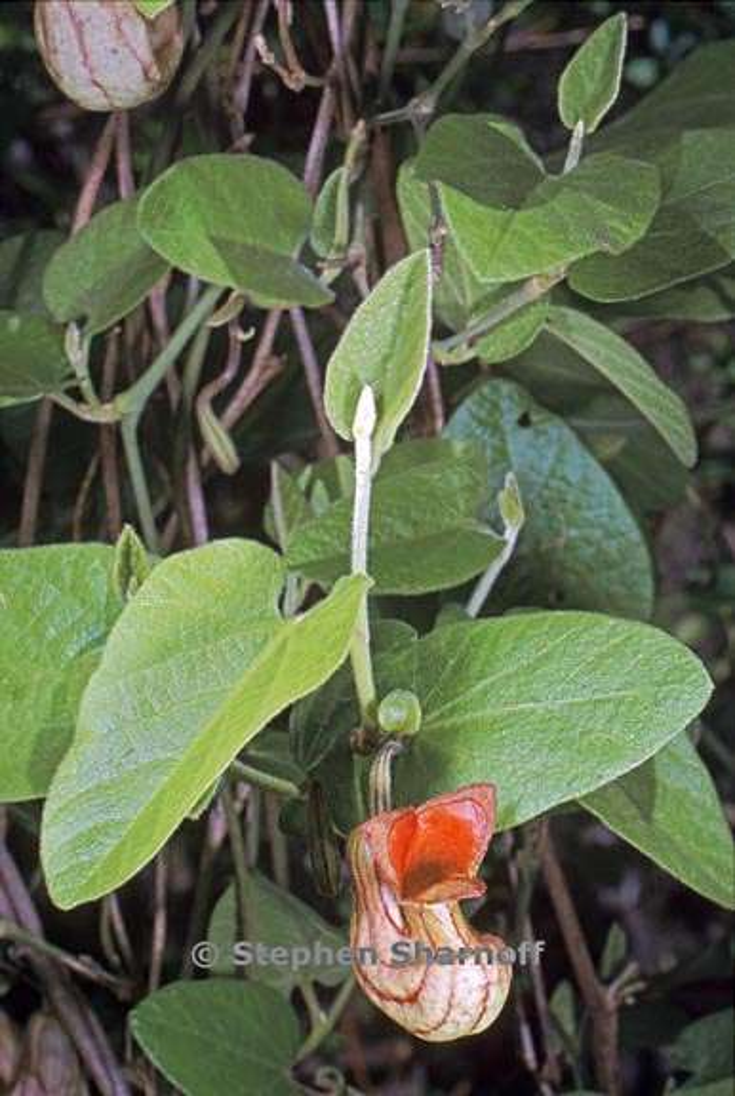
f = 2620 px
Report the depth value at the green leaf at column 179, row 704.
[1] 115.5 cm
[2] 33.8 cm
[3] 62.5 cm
2
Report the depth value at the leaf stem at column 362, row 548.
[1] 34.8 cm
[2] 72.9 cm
1
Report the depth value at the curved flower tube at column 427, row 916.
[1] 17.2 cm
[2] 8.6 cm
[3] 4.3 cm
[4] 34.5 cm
4
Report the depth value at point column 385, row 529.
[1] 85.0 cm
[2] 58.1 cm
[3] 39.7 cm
3
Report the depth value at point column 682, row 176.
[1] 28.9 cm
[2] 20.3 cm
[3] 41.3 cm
3
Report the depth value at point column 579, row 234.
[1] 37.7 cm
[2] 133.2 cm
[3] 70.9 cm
1
